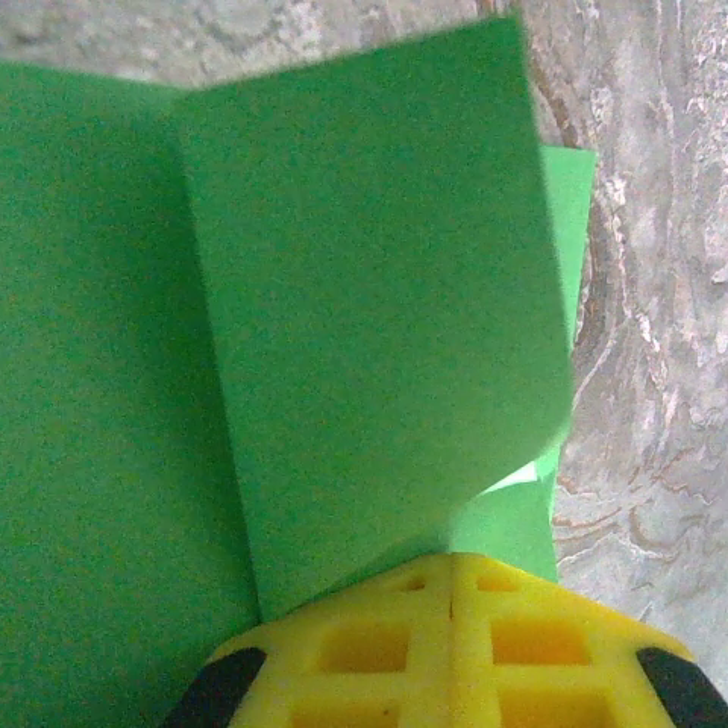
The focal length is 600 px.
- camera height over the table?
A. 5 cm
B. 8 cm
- A. 5 cm
